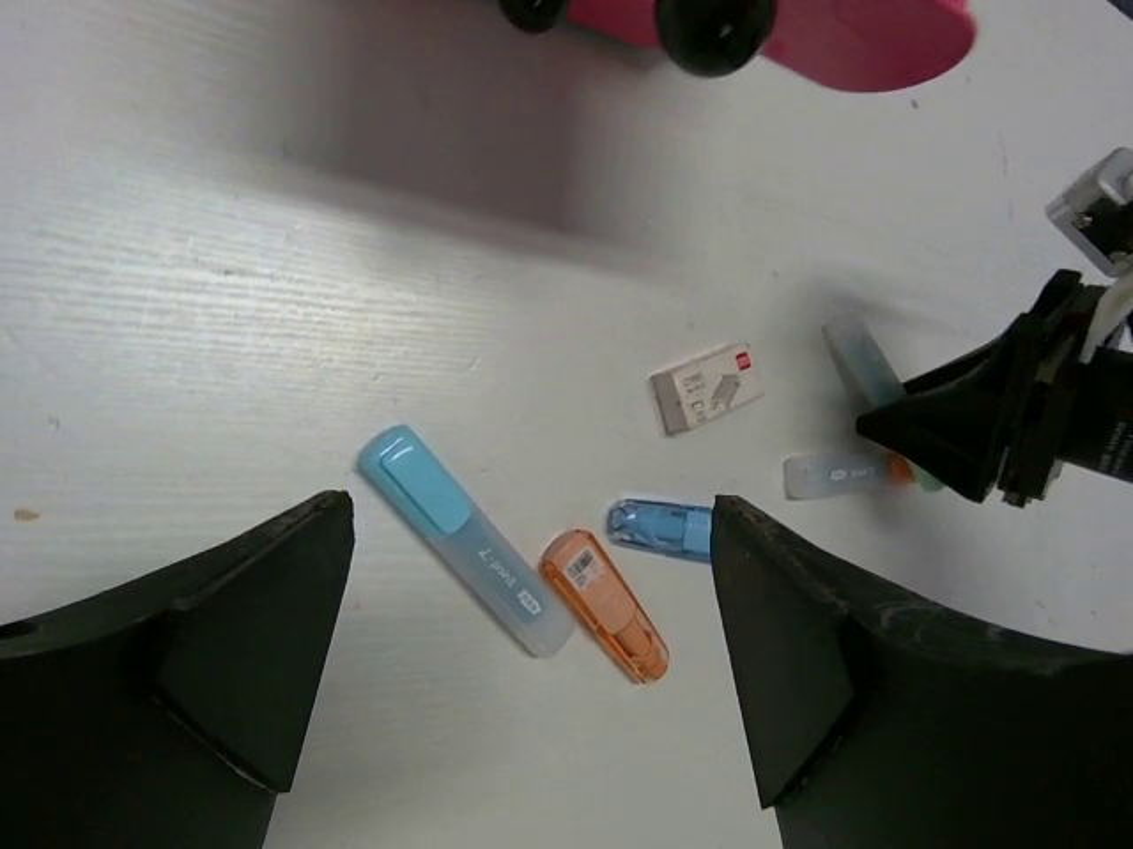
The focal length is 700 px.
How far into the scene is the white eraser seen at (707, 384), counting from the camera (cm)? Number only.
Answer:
33.8
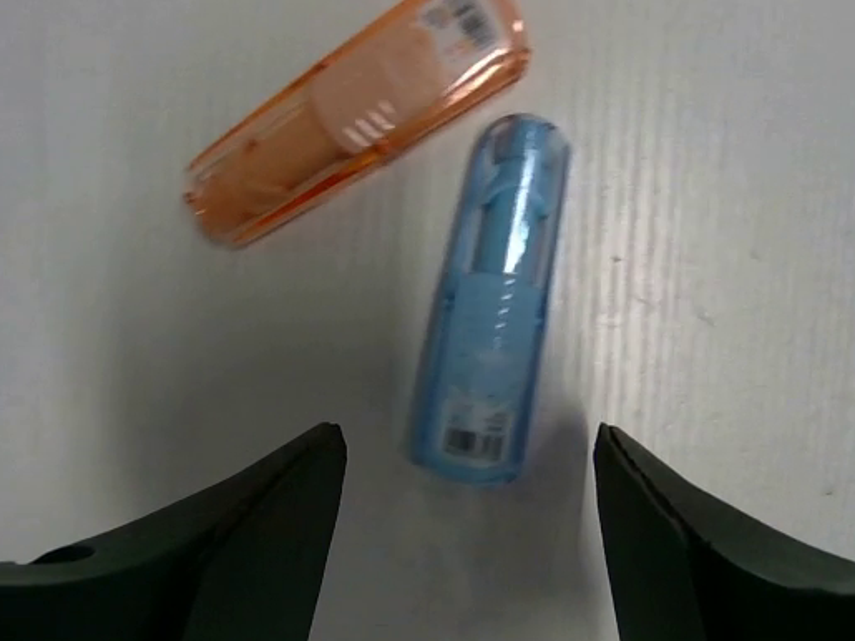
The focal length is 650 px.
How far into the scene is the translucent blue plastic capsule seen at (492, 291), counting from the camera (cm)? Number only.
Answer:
14.7
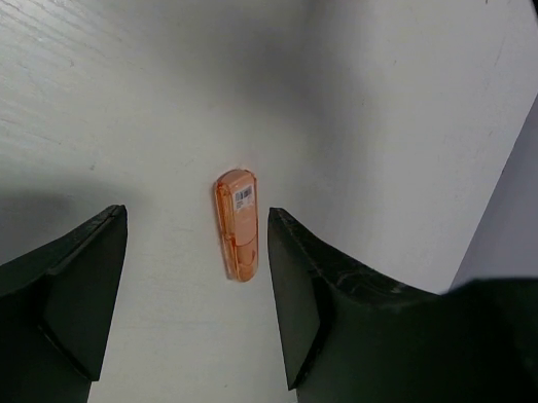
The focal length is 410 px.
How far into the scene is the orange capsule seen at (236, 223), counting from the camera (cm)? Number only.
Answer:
25.5
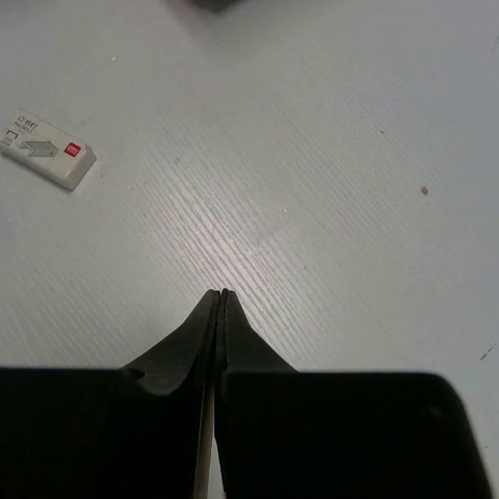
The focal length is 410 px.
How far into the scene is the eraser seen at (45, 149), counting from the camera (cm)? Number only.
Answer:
26.2
